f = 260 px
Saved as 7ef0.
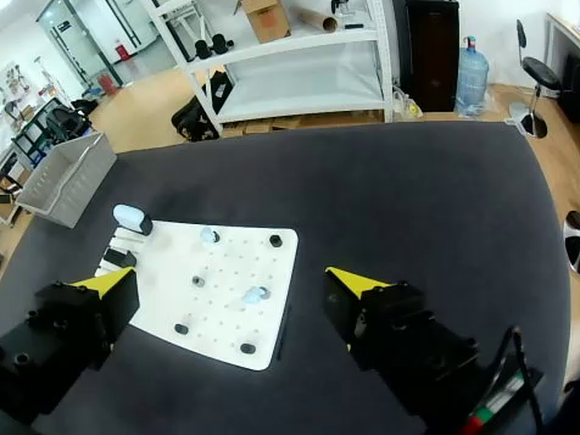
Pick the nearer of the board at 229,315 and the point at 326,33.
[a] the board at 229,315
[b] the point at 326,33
a
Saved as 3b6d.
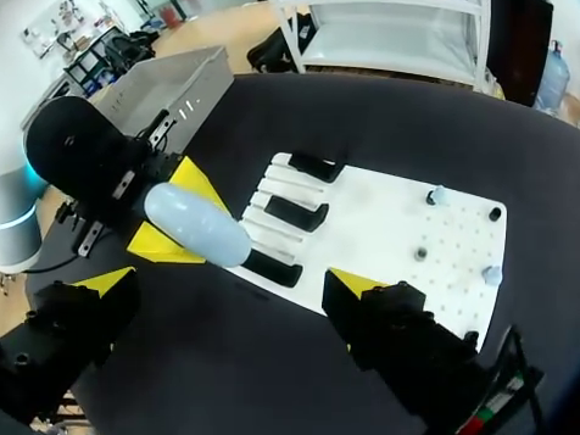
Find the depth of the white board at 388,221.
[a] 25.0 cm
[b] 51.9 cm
a
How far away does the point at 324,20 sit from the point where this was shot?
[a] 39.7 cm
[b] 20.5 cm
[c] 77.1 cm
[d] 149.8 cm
d
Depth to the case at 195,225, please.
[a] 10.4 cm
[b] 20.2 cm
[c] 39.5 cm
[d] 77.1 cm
a
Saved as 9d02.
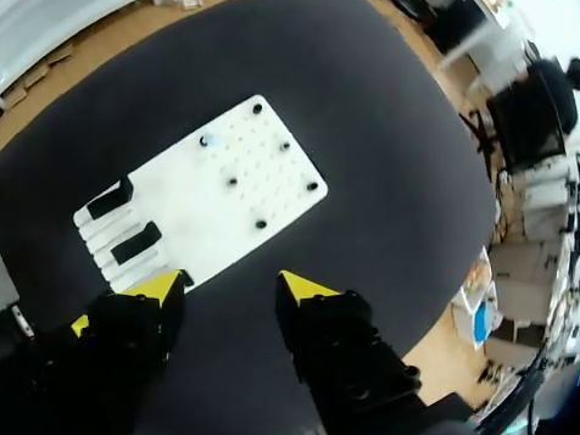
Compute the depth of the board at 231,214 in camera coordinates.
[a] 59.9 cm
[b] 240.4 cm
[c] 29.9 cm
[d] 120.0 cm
c
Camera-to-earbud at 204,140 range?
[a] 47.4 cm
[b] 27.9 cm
b
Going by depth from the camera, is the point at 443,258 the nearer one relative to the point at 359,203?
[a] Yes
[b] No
b
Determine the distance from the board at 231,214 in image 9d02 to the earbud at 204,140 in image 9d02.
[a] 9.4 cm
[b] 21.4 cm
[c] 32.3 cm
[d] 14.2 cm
a
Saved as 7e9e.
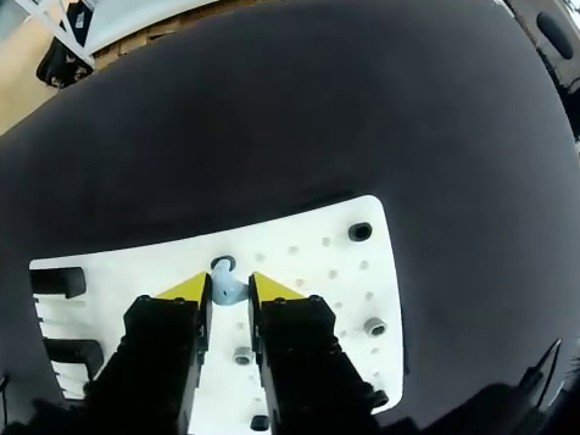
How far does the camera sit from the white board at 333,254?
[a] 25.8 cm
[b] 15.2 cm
b
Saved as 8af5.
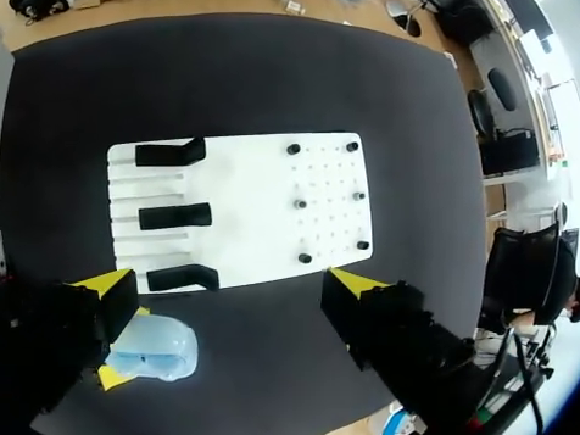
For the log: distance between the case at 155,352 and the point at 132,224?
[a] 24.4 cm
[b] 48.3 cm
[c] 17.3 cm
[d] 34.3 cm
c
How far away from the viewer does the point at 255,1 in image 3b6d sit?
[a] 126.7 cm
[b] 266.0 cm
b
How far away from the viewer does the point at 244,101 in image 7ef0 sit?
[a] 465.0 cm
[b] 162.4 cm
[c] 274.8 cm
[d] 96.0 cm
b
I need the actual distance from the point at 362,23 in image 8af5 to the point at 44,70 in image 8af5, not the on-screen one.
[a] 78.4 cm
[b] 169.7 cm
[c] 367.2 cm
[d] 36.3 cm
b
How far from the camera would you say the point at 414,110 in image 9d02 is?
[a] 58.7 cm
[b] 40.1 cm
b
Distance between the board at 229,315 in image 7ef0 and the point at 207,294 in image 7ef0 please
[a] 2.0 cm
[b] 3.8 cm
b
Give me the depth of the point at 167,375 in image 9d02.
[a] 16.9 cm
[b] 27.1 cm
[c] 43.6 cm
b
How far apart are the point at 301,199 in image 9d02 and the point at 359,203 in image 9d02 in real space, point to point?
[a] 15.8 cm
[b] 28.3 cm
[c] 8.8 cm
c
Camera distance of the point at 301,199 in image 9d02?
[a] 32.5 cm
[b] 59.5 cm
a
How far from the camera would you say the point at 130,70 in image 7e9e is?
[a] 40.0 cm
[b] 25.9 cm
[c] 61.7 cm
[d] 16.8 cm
d
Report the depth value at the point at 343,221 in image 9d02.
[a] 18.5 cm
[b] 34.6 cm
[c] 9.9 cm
b
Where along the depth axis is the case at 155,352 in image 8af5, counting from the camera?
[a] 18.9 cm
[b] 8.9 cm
b
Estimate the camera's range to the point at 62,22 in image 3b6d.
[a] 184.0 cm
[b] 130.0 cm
a
